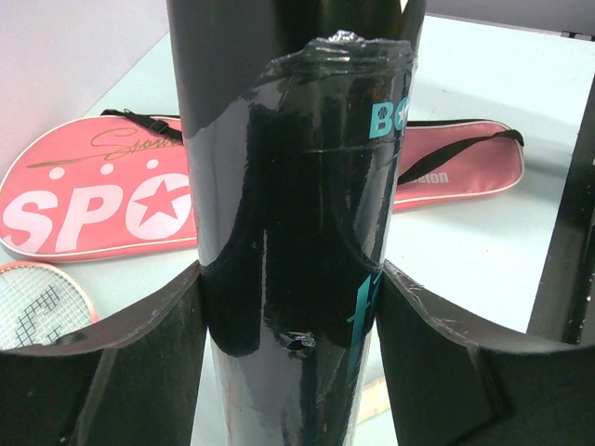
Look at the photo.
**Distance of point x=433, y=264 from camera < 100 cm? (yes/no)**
yes

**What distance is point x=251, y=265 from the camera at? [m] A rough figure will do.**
0.10 m

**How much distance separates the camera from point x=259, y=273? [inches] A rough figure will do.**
4 in

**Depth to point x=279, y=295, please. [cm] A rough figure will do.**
11 cm

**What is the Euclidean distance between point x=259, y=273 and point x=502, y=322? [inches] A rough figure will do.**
13 in

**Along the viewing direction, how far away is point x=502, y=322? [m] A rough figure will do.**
0.36 m

